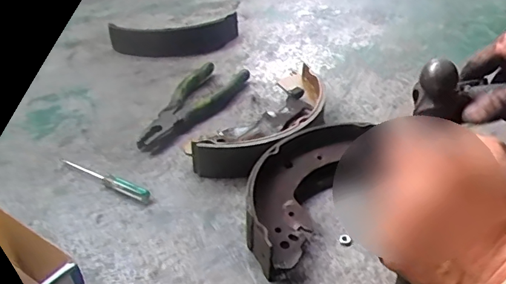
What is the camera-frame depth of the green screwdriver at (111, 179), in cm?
48.3
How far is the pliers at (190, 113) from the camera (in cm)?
59.4
